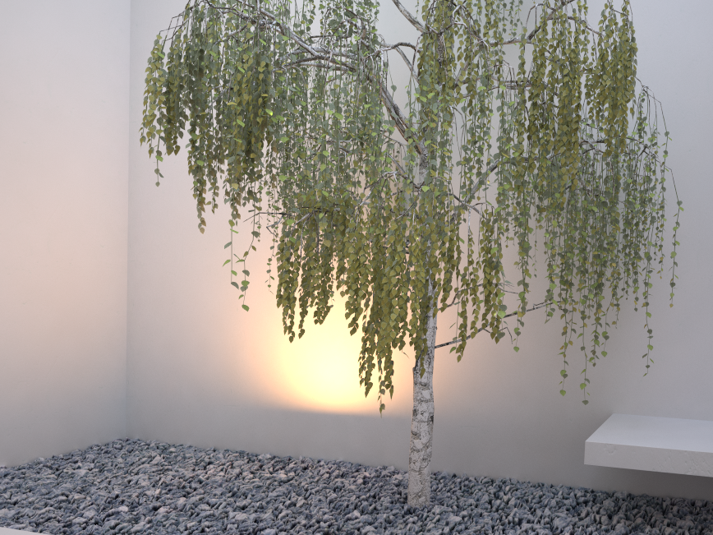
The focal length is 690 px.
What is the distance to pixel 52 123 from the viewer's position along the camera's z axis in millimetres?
4598

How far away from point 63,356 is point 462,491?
2549 millimetres

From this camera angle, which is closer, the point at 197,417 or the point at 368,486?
the point at 368,486

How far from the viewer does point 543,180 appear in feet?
8.17

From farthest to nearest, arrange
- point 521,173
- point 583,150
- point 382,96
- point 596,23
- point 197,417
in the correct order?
point 197,417 → point 596,23 → point 382,96 → point 583,150 → point 521,173

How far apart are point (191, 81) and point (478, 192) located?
5.46 ft

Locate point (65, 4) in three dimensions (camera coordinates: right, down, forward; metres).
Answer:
(-1.61, -1.47, 4.67)

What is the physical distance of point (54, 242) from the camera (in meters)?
4.61

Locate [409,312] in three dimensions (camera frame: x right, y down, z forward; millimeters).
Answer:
(292, 255, 3989)

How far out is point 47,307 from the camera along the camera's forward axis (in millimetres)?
4566

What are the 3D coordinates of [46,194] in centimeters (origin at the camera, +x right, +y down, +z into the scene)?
(-169, -39, 457)

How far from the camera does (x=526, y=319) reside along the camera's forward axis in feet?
11.9

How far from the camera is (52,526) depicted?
10.9 ft

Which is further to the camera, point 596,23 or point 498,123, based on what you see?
point 498,123

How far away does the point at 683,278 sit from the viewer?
3207 mm

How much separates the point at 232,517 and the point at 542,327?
173cm

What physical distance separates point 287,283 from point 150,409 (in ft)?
8.60

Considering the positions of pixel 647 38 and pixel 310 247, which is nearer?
pixel 310 247

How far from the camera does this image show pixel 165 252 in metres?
4.87

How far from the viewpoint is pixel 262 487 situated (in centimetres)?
373

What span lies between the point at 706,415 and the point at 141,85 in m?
4.02

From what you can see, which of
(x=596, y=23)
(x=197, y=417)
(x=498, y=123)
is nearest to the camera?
(x=596, y=23)

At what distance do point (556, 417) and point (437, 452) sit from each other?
2.41 feet
